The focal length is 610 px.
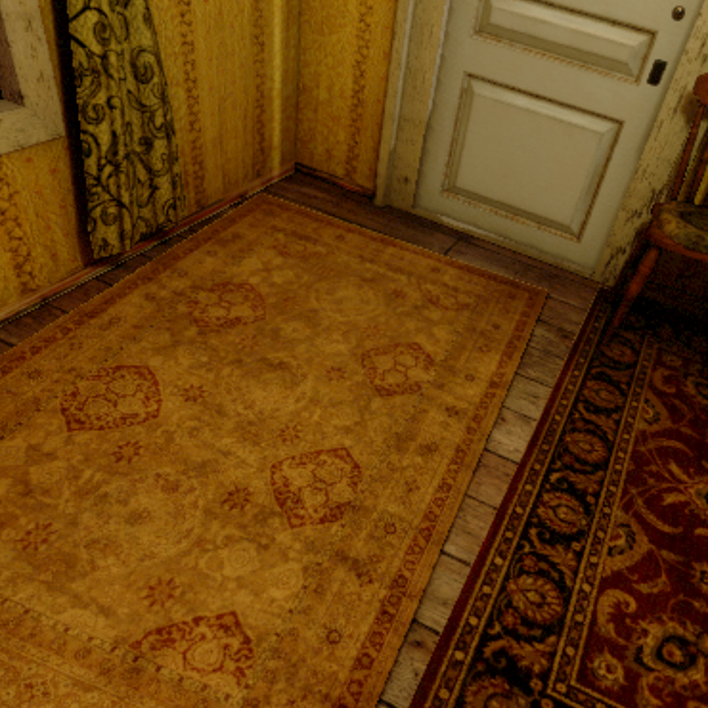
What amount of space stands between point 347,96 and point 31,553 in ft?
8.81

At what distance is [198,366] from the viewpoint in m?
2.34

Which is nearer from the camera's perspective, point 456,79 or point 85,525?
point 85,525

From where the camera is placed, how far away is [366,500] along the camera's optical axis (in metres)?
1.92

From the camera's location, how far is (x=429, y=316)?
2.75 meters

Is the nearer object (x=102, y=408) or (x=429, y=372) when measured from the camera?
(x=102, y=408)

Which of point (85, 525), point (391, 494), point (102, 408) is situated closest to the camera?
point (85, 525)

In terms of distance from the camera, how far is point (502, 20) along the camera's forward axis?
2.87 metres

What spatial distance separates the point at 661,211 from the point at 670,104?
1.68ft

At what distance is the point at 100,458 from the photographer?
1972 millimetres

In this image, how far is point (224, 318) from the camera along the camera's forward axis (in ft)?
8.49

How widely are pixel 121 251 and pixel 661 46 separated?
243 centimetres

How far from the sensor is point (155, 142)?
261 cm

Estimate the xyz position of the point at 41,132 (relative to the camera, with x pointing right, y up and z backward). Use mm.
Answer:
(-1033, 734, -2281)

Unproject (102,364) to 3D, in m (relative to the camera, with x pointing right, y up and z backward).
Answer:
(-0.87, -0.05, -2.31)

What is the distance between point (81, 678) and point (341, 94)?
296 centimetres

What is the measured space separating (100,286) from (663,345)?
2515 mm

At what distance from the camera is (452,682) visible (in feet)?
4.88

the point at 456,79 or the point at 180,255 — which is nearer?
the point at 180,255

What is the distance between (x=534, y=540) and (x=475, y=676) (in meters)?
0.49

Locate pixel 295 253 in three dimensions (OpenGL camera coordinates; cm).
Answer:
(-26, 47, -305)

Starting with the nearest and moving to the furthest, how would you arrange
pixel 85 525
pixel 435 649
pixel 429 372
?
pixel 435 649, pixel 85 525, pixel 429 372

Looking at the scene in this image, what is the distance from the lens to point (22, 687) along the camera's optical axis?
1435mm
